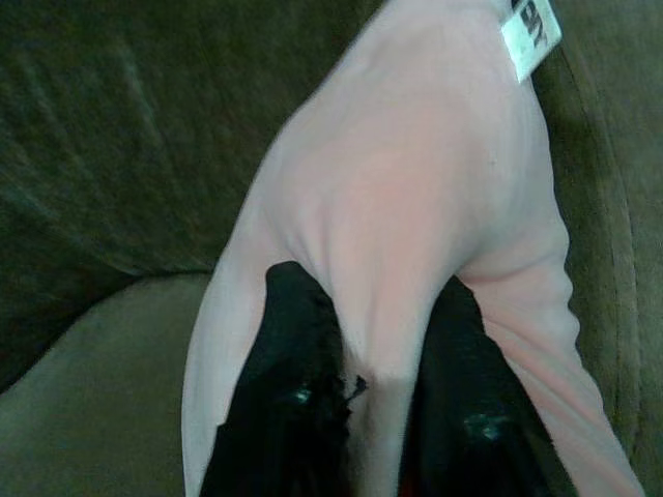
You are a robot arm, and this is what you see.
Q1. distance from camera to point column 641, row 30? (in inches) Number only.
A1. 7.2

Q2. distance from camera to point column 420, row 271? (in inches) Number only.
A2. 2.7

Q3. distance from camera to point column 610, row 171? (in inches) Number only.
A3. 6.9

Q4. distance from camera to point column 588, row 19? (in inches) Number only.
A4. 7.3

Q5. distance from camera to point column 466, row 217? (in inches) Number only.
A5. 3.1

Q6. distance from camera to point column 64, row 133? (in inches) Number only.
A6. 15.0

